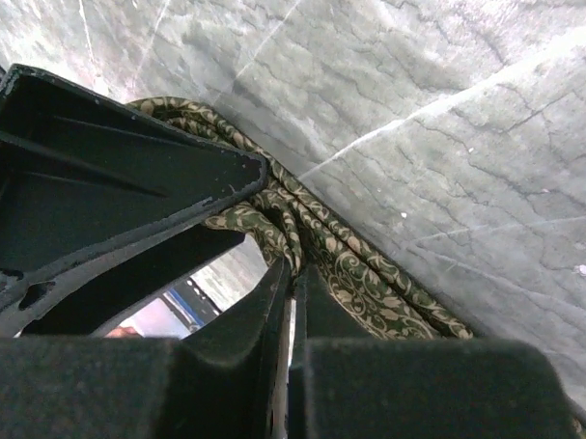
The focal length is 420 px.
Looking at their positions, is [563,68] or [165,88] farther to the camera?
[165,88]

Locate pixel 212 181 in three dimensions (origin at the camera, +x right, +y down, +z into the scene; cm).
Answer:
(-2.7, -1.3, 14.2)

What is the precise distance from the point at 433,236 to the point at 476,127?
38 millimetres

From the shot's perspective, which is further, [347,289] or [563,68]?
[347,289]

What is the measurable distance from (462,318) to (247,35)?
0.111m

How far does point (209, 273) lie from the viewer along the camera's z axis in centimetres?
29.0

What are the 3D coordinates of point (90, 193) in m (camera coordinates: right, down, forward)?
(-0.062, -0.008, 0.130)

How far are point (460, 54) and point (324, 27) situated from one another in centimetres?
3.7

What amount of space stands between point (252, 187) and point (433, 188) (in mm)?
62

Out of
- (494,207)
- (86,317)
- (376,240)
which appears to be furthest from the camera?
(86,317)

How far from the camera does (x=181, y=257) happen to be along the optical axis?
0.610 ft

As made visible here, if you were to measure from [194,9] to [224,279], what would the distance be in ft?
0.579

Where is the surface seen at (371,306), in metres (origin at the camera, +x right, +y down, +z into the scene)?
(0.028, 0.031, 0.147)

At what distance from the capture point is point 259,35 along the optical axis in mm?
124

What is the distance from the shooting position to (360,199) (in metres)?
0.133

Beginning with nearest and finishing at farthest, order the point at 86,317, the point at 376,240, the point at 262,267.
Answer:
the point at 376,240 → the point at 86,317 → the point at 262,267

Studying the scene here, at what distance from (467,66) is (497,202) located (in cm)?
3.3

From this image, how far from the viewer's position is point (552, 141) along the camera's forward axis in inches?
3.19

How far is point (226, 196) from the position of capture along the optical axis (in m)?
0.141

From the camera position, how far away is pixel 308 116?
12.9 cm

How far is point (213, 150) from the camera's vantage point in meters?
0.146

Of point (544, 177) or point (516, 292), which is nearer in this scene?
point (544, 177)

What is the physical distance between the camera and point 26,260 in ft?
0.386
